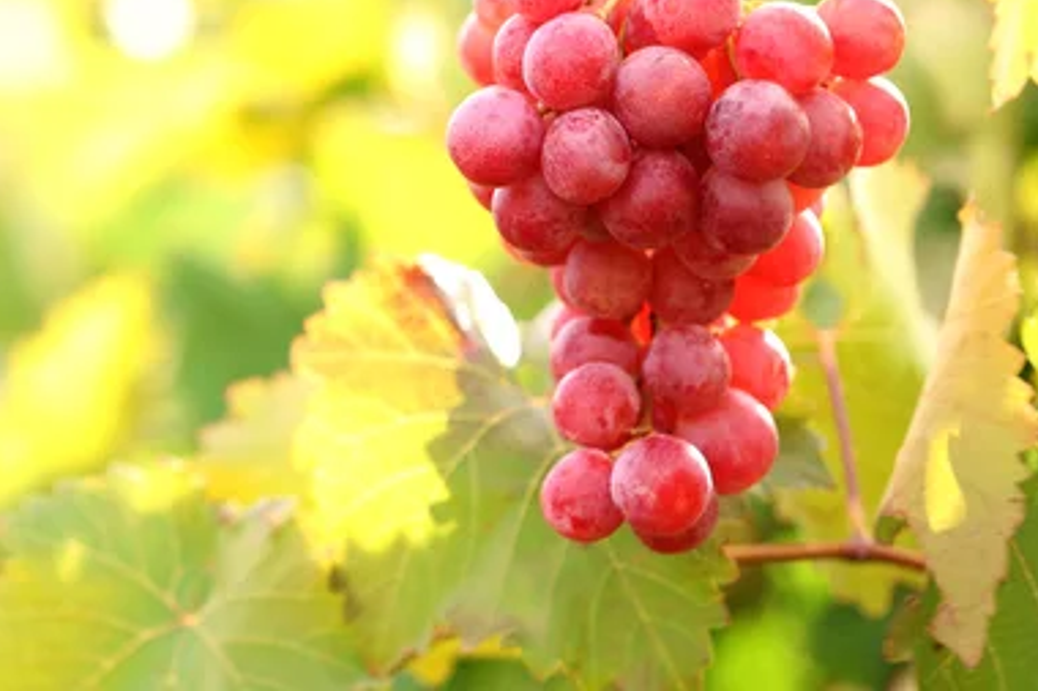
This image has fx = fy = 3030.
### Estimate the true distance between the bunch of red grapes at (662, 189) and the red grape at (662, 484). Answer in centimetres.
Just about 6.7 centimetres.

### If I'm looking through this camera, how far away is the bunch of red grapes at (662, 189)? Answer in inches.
The depth is 26.2 inches.

